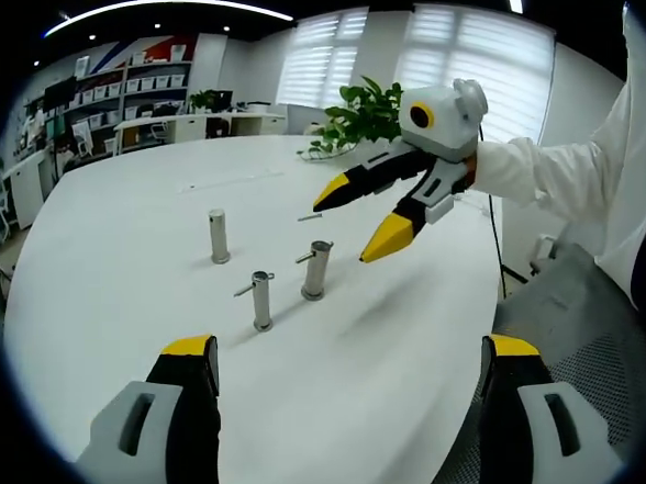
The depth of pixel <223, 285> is 0.244m.
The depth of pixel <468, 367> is 0.189m.
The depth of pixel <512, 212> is 1.680m.
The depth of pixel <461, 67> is 1.560m.
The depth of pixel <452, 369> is 0.188m.
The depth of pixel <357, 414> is 0.148m.
